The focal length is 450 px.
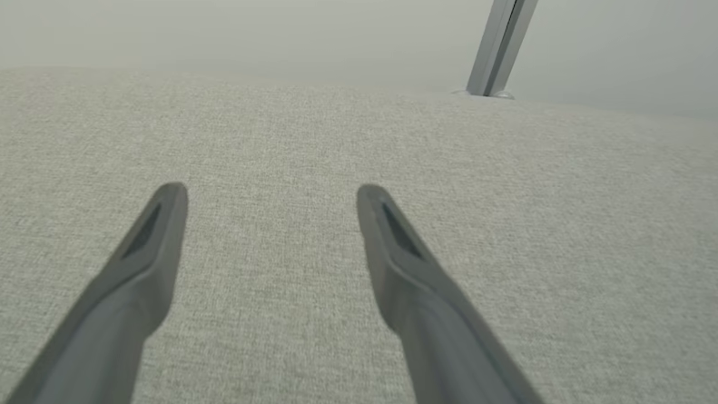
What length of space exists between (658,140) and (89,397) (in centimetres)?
41.0

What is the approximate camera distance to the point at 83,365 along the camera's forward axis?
0.200 ft

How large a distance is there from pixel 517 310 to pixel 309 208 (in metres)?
0.12

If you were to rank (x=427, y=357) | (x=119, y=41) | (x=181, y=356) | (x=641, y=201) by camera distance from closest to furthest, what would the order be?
(x=427, y=357) < (x=181, y=356) < (x=641, y=201) < (x=119, y=41)

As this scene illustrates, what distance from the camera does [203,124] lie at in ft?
1.06

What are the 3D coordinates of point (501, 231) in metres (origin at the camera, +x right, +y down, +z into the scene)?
(0.077, 0.016, 0.264)

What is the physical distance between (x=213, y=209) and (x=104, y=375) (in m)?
0.19

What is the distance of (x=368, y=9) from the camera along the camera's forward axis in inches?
26.03

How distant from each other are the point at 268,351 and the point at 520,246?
0.478 ft

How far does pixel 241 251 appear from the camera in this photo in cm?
22.6

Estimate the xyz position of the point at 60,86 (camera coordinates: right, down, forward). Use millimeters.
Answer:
(-268, -104, 362)

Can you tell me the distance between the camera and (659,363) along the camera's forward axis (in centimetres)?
21.5

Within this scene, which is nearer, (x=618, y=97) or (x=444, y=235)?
(x=444, y=235)

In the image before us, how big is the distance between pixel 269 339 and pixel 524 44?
0.68 meters

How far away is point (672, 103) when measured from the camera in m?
0.78

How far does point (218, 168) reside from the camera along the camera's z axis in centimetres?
28.0

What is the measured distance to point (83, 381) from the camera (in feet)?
0.20

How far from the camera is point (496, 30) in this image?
69.6cm

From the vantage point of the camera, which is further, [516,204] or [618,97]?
[618,97]

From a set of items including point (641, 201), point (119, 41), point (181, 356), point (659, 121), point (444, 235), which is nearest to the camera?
point (181, 356)

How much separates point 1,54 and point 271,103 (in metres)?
0.68

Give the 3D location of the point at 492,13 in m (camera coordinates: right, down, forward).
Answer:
(0.197, -0.281, 0.680)

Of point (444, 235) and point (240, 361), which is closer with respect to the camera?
point (240, 361)
